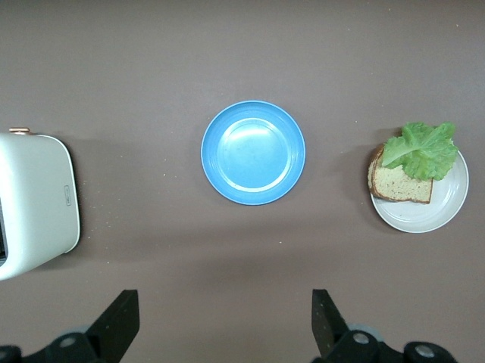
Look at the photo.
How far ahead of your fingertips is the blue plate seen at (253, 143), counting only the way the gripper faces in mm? 422 mm.
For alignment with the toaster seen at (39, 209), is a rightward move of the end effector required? No.
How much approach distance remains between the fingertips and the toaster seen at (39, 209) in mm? 295 mm.
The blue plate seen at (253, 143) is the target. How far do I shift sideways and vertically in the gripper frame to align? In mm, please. Right by 26 mm, then up by 107 mm.
